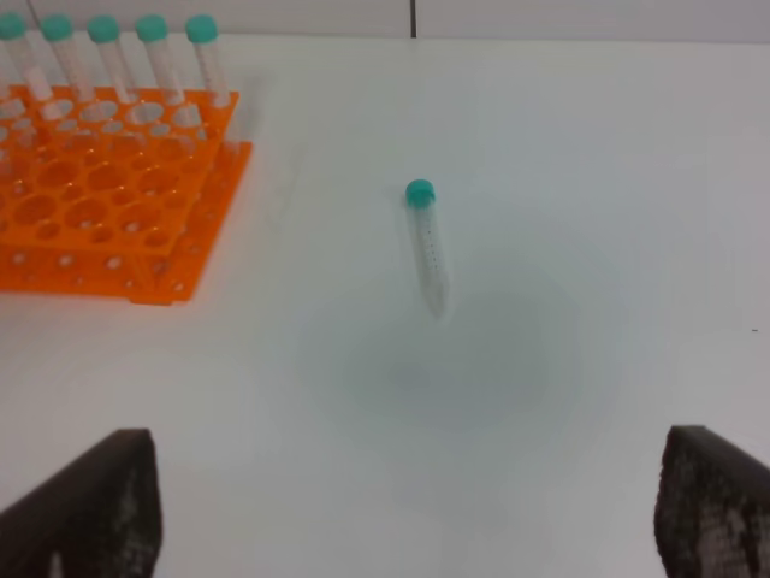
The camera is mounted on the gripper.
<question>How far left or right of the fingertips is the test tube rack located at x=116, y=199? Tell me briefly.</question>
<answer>Around 0.163 m to the left.</answer>
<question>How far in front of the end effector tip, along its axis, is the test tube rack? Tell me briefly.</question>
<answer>0.358 m in the pointing direction.</answer>
